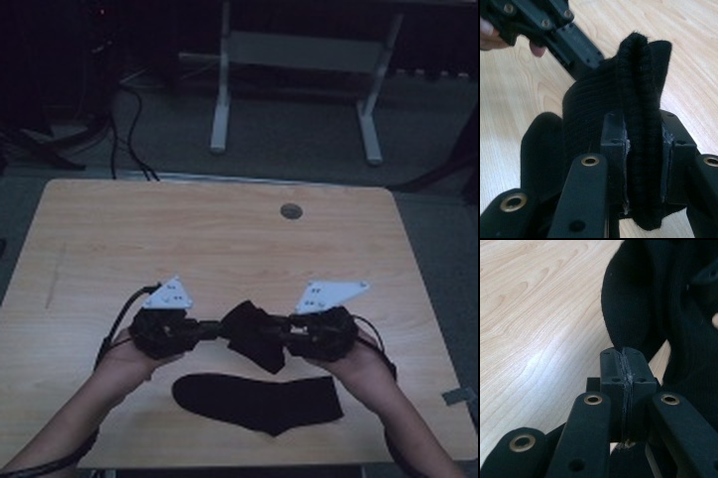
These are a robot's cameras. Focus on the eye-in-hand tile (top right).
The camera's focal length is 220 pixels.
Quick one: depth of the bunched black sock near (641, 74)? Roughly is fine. I'd estimate 9 centimeters.
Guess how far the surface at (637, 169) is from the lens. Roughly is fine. Somewhere near 8 centimeters.
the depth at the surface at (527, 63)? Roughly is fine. Its depth is about 34 centimeters.
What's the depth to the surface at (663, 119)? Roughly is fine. About 9 centimeters from the camera.
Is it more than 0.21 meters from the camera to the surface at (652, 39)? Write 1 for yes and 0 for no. 1
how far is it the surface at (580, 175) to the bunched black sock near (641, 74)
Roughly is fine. Roughly 5 centimeters in a straight line.
